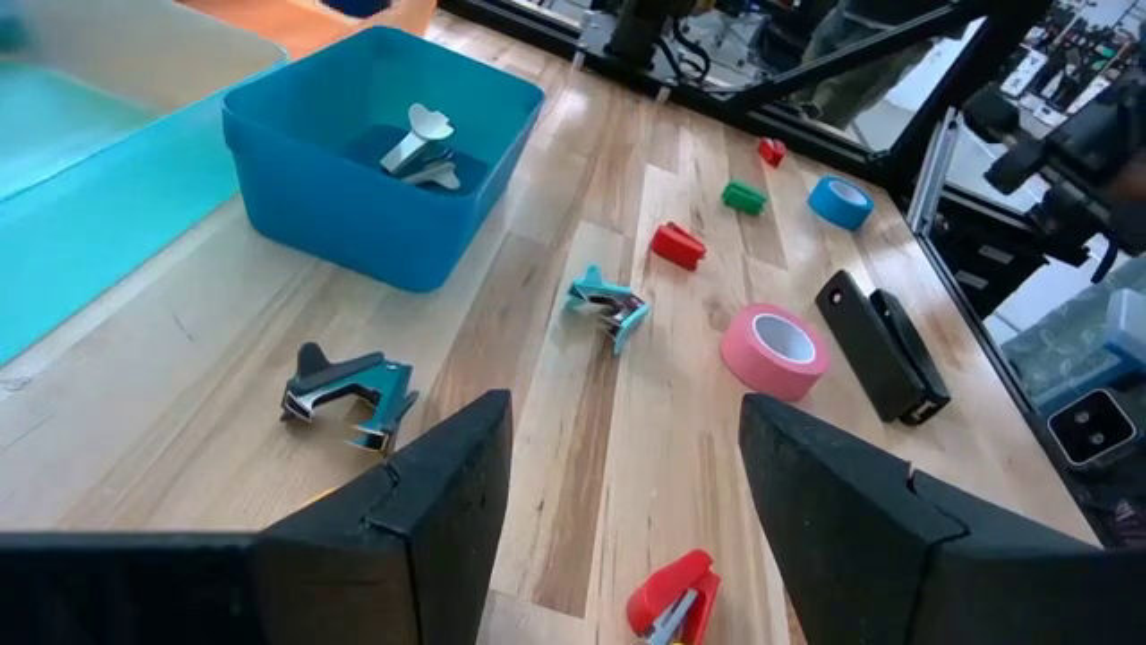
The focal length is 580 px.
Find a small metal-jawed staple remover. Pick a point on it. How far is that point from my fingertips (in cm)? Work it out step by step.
Where the fingertips would meet: pixel (630, 429), depth ≈ 11.0 cm
Small metal-jawed staple remover: pixel (367, 377), depth ≈ 24.4 cm
Ahead = object depth - fingertip depth = 24.4 - 11.0 = 13.4 cm
Right of the fingertips ≈ -9.8 cm
Down from the fingertips ≈ 0.2 cm
Distance = √(ahead² + right² + down²) = √(13.4² + (-9.8)² + 0.2²) = 16.6 cm
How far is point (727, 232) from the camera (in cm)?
49.5
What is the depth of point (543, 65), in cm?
64.8
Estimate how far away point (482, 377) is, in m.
0.287
